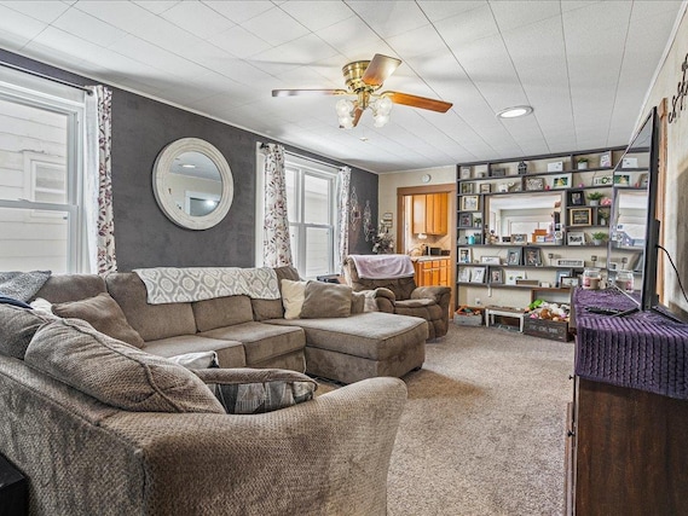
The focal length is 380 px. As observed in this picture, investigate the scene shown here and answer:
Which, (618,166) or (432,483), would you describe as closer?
(432,483)

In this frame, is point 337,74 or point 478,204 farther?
point 478,204

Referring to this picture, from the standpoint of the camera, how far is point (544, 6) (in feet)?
6.92

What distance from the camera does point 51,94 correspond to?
2763 millimetres

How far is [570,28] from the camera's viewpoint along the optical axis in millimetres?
2320

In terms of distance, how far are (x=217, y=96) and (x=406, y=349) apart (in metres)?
2.72

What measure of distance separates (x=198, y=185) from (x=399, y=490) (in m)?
3.14

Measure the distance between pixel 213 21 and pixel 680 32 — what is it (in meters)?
2.62

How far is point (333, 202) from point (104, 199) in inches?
131

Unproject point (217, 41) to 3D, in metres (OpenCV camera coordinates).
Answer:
(-0.81, -1.38, 2.41)

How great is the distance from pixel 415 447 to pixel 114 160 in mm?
3059

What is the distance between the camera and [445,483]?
185 cm

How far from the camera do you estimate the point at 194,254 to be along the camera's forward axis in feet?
12.2

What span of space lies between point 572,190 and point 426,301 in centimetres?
262

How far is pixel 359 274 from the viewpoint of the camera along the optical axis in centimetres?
498

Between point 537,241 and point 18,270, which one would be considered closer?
point 18,270

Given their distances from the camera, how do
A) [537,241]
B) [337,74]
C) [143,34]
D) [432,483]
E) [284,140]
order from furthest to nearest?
[537,241], [284,140], [337,74], [143,34], [432,483]

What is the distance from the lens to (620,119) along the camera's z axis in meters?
3.95

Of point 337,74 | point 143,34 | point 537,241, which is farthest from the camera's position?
point 537,241

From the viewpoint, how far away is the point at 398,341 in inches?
122

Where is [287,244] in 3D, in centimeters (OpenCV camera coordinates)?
(-67, -16, 450)

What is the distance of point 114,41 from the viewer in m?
2.40

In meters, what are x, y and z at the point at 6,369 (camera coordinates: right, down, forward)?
(-0.92, 0.30, 1.01)
